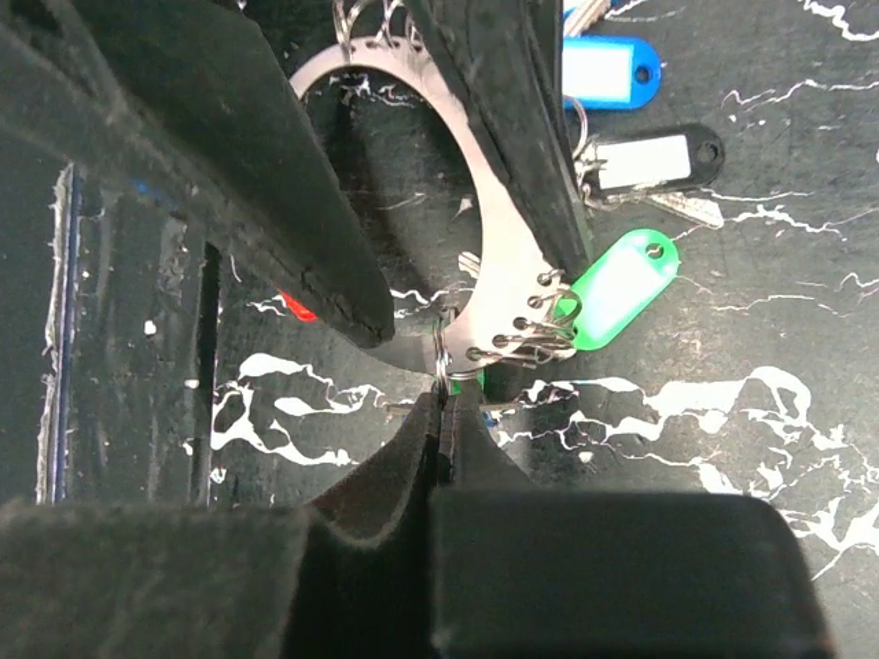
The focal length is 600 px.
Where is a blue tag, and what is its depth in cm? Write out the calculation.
Position in the image: (610, 69)
Endpoints: (611, 37), (611, 109)
Apparent size = 109 - 37 = 72 px
True size ≈ 2.3 cm
Depth = focal length * true size / apparent size = 600 * 2.3 / 72 = 19.2 cm
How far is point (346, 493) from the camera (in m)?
0.08
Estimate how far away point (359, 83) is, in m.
0.22
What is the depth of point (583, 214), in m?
0.09
